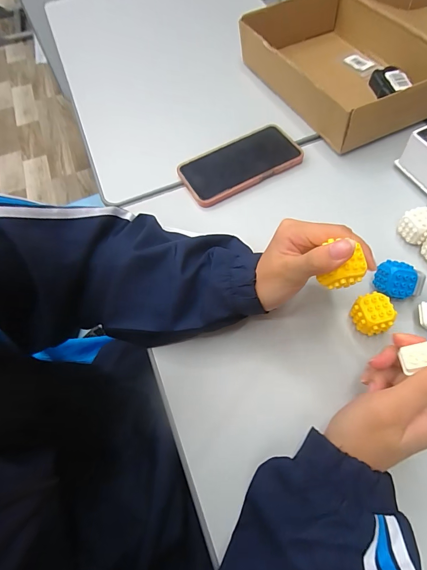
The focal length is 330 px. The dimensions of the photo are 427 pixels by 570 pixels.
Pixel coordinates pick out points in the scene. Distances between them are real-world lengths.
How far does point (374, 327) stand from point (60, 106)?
1.770 m

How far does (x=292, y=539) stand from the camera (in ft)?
0.694

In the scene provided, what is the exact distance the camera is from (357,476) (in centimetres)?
21.3

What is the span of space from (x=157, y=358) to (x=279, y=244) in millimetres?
170

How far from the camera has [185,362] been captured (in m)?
0.339

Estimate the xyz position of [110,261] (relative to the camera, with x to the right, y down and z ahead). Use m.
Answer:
(-0.097, -0.024, 0.330)

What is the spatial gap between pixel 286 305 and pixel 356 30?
1.875ft

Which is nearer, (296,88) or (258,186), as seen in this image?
(258,186)

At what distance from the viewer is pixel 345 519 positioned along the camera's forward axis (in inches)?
8.13

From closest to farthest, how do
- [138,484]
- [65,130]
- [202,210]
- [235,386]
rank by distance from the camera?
[235,386]
[138,484]
[202,210]
[65,130]

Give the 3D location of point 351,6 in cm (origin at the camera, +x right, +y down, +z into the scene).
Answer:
(24.6, -49.1, 52.6)

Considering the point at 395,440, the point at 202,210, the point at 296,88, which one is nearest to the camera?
the point at 395,440

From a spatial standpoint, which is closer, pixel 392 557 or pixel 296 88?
pixel 392 557

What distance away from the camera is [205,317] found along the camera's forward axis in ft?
1.006

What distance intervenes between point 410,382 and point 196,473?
19.8 cm

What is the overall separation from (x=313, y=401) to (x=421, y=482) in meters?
0.112

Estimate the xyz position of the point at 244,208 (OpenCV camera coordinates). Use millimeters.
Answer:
(46, -107, 438)

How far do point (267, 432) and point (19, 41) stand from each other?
239.3 cm

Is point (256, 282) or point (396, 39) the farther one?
point (396, 39)

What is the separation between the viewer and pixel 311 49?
0.580m

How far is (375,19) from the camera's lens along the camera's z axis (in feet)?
1.697

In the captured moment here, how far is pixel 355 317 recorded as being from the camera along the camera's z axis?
0.316m

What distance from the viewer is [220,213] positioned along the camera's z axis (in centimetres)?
43.5
